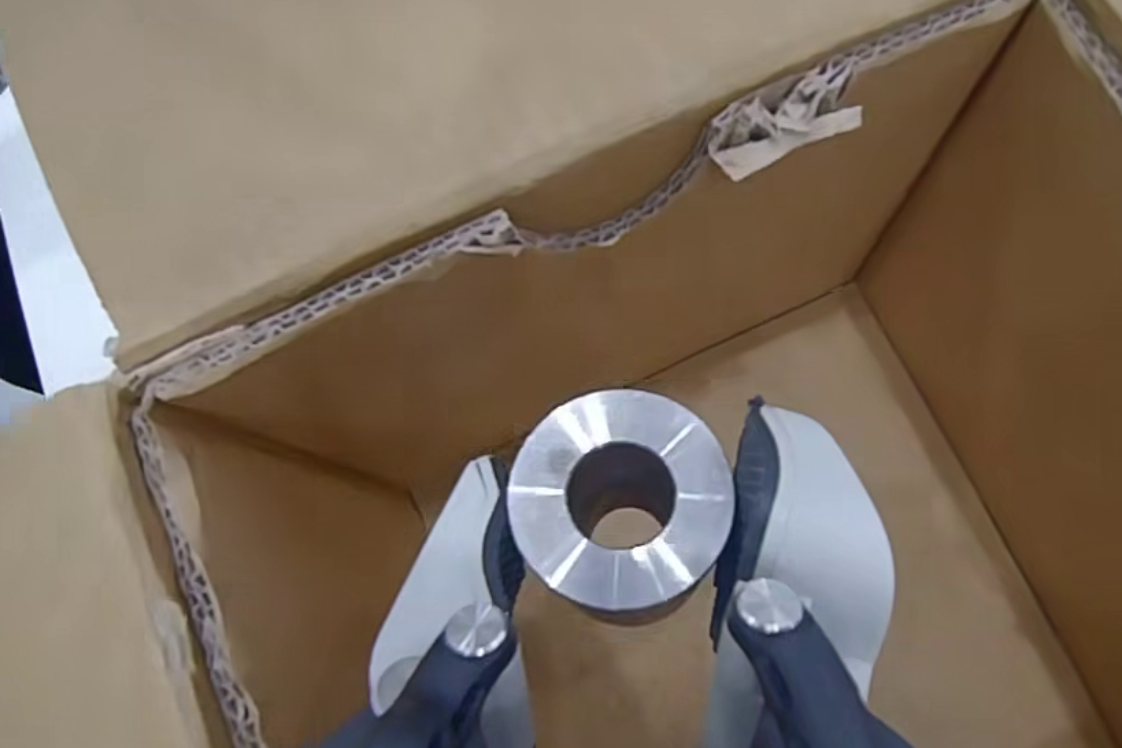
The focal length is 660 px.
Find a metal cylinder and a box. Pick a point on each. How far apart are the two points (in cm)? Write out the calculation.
Metal cylinder: pixel (603, 451), depth ~ 11.3 cm
Box: pixel (432, 104), depth ~ 13.5 cm
Gap across the image ~ 8.1 cm
Depth gap = 13.5 - 11.3 = 2.2 cm
Straight-line distance = sqrt(gap across the image**2 + depth gap**2) = sqrt(8.1**2 + 2.2**2) = 8.4 cm
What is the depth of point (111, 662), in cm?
11.9
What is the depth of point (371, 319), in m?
0.15
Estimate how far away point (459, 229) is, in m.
0.14
